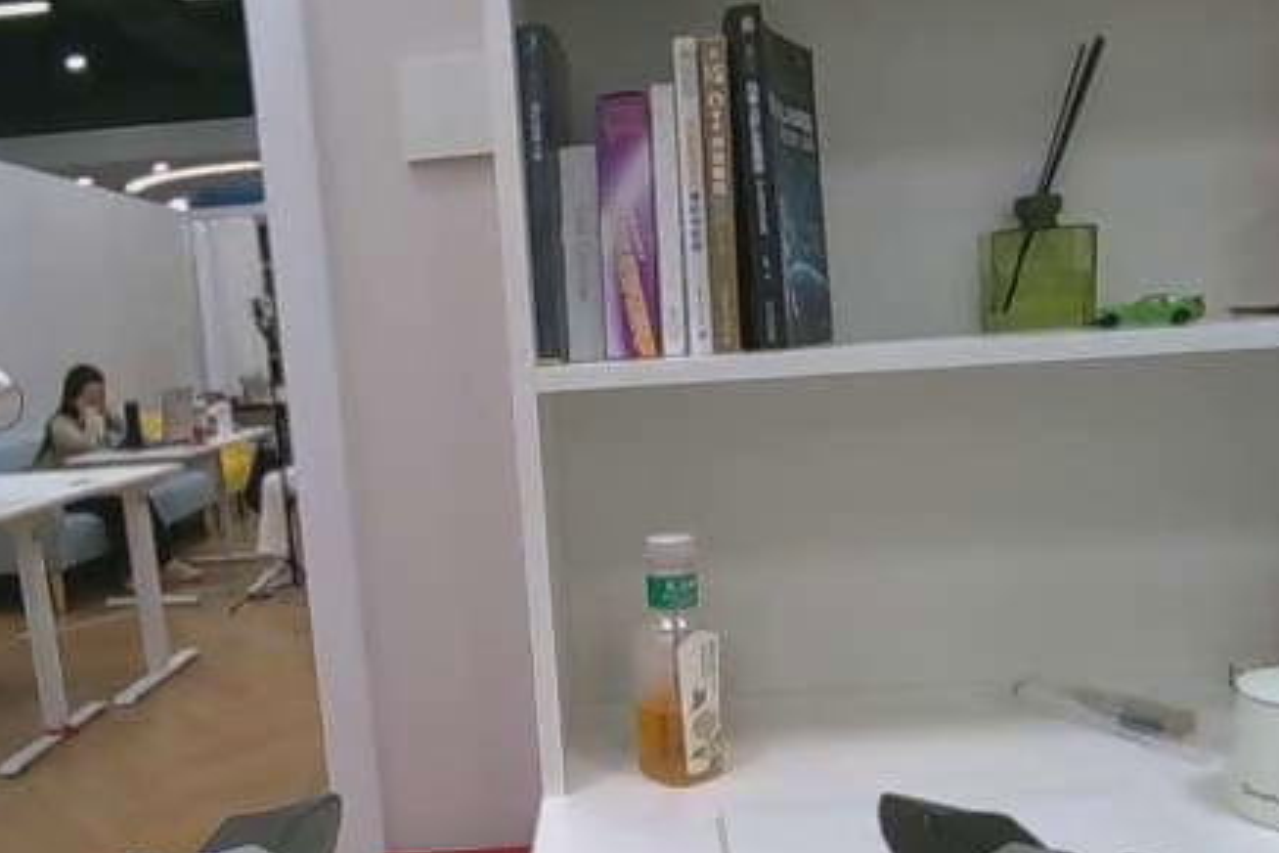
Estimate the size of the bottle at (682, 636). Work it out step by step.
Physical size ≈ 20.2 cm
Endpoints: (682, 534), (682, 784)
Size in pixels = 784 - 534 = 250 px
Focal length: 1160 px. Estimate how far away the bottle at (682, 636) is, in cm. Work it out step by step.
Depth = focal length × physical size / size in pixels = 1160 × 20.2 / 250 = 93.7 cm
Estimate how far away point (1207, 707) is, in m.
1.036
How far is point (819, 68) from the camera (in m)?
1.031
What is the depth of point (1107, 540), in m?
1.104
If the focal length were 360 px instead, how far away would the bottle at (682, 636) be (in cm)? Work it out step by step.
Depth = focal length × physical size / size in pixels = 360 × 20.2 / 250 = 29.1 cm
